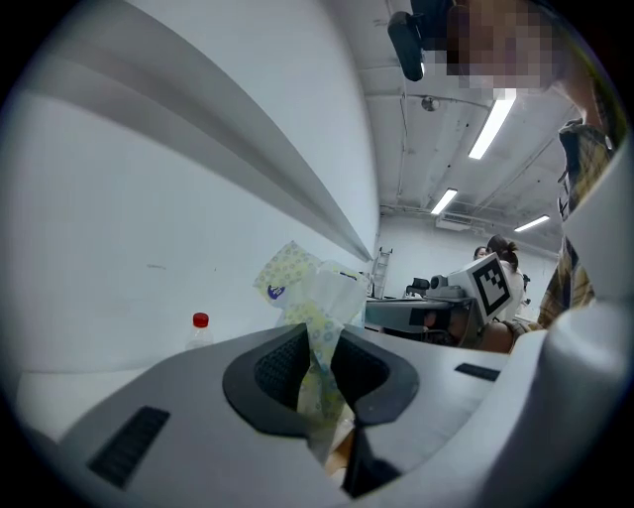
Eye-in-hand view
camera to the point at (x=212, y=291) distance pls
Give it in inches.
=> 16.2 inches.
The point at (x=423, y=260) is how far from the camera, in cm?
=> 382.4 centimeters.
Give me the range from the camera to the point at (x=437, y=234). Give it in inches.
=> 146.9 inches.
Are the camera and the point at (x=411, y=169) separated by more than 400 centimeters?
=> No.
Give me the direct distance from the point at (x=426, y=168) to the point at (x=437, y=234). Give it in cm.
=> 236.7 centimeters.
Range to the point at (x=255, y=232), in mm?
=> 543 millimeters.
